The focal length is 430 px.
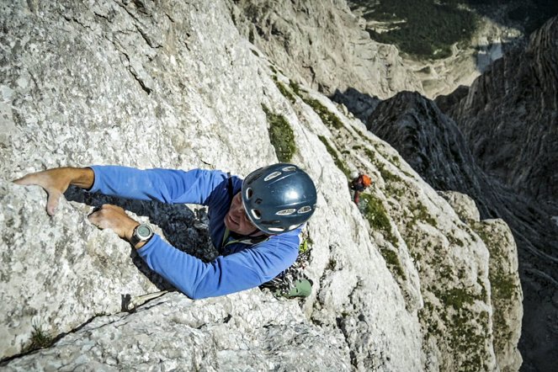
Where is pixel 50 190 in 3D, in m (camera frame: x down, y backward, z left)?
(0.07, -6.30, 3.31)

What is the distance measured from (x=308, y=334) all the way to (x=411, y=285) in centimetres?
1016

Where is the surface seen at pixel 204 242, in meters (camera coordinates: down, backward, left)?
(1.24, -9.45, 1.63)

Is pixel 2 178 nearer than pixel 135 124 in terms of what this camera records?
Yes

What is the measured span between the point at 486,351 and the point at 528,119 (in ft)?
222

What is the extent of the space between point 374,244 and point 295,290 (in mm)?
8873

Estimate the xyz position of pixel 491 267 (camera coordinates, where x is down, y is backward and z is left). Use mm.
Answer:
(5019, -26828, -13159)

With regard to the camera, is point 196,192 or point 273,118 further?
point 273,118

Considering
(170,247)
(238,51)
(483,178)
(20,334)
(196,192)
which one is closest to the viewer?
(20,334)

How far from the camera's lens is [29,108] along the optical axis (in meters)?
7.16

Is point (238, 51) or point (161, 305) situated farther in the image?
point (238, 51)

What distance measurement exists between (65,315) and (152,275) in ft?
5.63

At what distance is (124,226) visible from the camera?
278 inches

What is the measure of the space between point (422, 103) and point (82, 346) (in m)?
42.5

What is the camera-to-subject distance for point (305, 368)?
869 centimetres

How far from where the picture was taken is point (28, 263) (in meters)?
6.04

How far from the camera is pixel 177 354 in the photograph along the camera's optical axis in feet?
21.2

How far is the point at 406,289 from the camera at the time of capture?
59.6ft

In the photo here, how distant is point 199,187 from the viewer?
8336mm

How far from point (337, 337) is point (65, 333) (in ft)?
25.4

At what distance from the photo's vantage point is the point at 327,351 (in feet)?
32.7

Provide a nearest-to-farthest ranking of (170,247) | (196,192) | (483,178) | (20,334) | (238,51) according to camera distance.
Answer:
(20,334)
(170,247)
(196,192)
(238,51)
(483,178)

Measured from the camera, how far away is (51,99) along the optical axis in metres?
7.58
